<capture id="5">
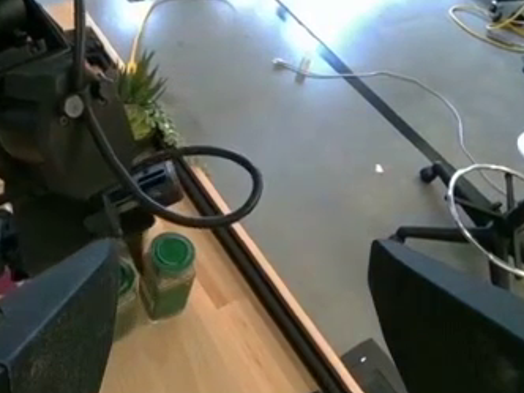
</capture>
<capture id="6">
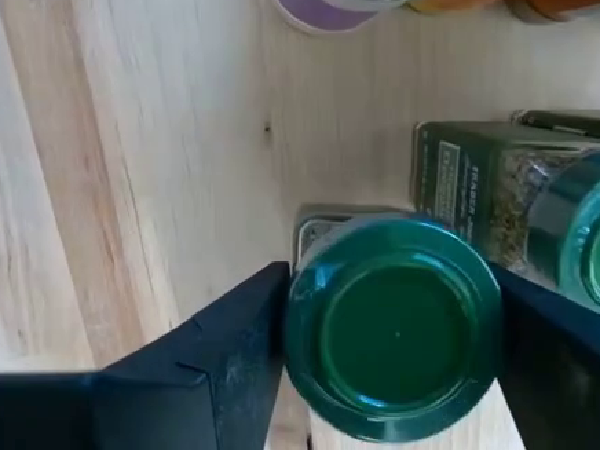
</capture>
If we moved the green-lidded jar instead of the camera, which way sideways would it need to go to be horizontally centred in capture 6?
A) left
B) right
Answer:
A)
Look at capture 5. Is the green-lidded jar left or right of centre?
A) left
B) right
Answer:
A)
